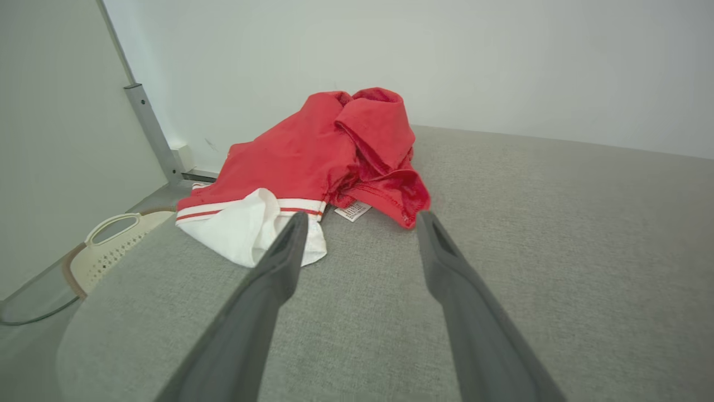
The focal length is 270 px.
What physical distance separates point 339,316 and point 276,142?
0.699 ft

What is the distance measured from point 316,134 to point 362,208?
0.305 feet

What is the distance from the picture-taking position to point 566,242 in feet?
0.751

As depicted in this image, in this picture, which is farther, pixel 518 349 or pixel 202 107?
pixel 202 107

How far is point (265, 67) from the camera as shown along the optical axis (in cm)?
68.7

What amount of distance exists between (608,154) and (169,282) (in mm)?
539

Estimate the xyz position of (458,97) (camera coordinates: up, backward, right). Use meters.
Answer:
(0.251, -0.591, 0.222)

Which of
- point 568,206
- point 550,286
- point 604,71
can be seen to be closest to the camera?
point 550,286

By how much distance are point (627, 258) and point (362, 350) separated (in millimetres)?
225

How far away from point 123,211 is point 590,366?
1026 mm

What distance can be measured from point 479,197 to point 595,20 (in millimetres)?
474

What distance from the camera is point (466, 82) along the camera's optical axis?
57.1 cm

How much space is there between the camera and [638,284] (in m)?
0.195

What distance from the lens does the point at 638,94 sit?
492 millimetres

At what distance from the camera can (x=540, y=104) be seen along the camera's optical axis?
551mm

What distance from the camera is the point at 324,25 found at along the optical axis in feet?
1.948

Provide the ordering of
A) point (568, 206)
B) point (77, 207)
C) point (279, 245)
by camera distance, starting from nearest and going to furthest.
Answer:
point (279, 245), point (568, 206), point (77, 207)

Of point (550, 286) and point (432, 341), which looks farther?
point (550, 286)

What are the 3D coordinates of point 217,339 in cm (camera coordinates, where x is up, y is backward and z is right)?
(-2.8, -6.0, -3.1)

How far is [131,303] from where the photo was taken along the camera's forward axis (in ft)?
0.733

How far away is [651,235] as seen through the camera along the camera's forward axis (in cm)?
22.9

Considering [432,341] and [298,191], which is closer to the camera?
[432,341]

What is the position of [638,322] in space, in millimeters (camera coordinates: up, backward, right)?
(-75, -175, 192)
